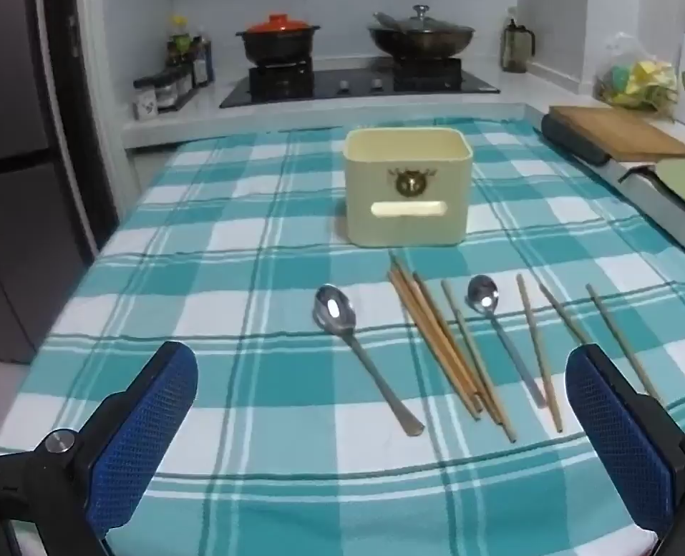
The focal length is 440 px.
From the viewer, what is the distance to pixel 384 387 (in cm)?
38.9

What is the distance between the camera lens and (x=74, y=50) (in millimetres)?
766

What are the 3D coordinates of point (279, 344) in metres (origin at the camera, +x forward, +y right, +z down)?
(0.444, -0.064, 0.068)

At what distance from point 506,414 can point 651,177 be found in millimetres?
490

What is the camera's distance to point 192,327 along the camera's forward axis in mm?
469

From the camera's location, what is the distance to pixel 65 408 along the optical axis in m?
0.365

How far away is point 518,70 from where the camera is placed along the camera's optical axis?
1.325 m

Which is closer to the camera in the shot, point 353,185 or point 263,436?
point 263,436

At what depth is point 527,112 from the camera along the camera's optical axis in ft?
3.161

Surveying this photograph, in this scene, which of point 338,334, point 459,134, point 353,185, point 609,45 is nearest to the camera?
point 338,334

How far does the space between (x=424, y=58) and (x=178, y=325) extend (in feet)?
3.312

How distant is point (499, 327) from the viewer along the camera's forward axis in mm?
437

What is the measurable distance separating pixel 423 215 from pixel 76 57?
0.851 metres

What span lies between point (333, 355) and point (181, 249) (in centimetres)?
30.2

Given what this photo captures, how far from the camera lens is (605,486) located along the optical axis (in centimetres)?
27.6

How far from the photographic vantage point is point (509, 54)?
130.6cm

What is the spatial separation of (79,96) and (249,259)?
0.674 metres

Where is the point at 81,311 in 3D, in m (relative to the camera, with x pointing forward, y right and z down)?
(0.491, -0.331, 0.052)

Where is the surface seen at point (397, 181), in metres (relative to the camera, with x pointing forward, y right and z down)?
(0.522, 0.066, -0.116)

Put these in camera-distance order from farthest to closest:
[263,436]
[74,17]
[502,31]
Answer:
[502,31] → [74,17] → [263,436]

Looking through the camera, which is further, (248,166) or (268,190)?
(248,166)

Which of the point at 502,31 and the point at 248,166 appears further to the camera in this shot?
the point at 502,31

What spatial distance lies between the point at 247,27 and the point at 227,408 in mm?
1381
